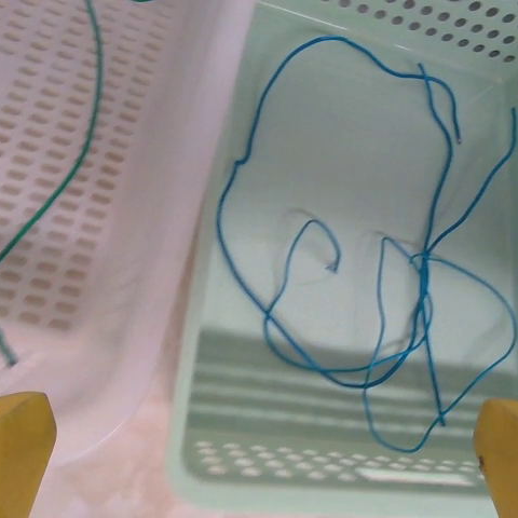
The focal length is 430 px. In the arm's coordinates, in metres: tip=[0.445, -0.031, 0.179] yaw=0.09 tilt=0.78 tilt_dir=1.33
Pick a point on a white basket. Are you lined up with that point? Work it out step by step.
White basket: at (21, 97)
Spot straight below the gripper: (178, 395)
Error right in the picture ≈ -0.105 m
Error up in the picture ≈ 0.171 m
Picture right, in the arm's axes = (cos(yaw), sin(yaw)) = (cos(0.09), sin(0.09)) = (0.996, 0.090)
Picture up, in the arm's axes = (-sin(yaw), cos(yaw)) = (-0.090, 0.996)
Move = error right × picture right + error up × picture up = -0.105 × (0.996, 0.090) + 0.171 × (-0.090, 0.996) = (-0.120, 0.161) m
Target = tip + move = (0.445, -0.031) + (-0.120, 0.161) = (0.325, 0.130) m
Distance to move = √((-0.120)² + 0.161²) = 0.201 m
Lined up (within 0.02 m)? 0.201 ≥ 0.02, so no
